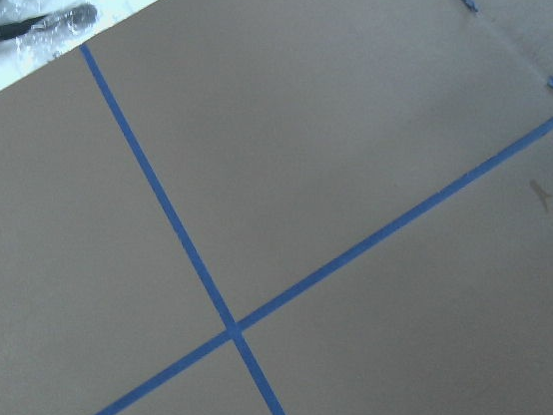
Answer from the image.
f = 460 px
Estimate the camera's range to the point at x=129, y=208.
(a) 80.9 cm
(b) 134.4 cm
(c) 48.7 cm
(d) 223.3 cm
c
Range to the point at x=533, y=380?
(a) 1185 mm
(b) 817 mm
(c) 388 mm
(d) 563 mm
c
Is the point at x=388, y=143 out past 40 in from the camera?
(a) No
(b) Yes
a
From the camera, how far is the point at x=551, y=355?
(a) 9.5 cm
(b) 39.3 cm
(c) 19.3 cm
b
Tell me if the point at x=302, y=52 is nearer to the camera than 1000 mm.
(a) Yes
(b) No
a
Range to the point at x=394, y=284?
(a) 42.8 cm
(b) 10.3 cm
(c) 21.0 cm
a
